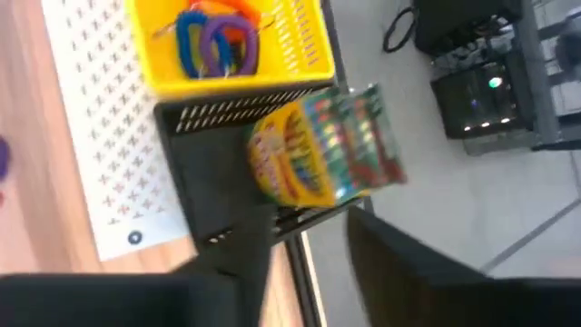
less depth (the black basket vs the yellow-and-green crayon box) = yellow-and-green crayon box
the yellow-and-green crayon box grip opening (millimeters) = 74
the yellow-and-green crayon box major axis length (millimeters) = 114
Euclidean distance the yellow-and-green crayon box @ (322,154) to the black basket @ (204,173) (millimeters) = 105
